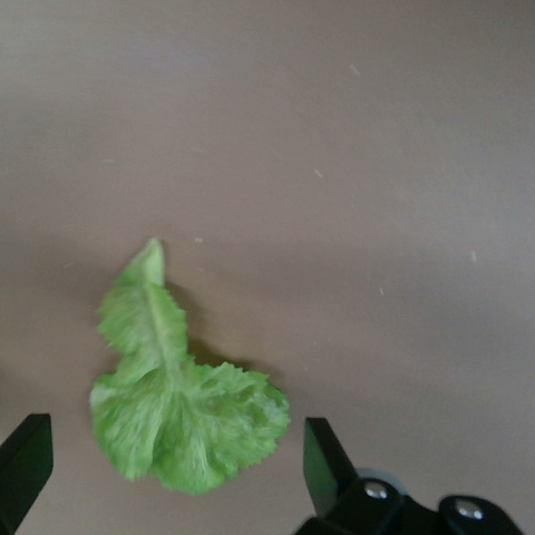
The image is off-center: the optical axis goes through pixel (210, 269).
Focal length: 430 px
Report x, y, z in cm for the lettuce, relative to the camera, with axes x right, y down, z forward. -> (-2.0, 9.8, 27.9)
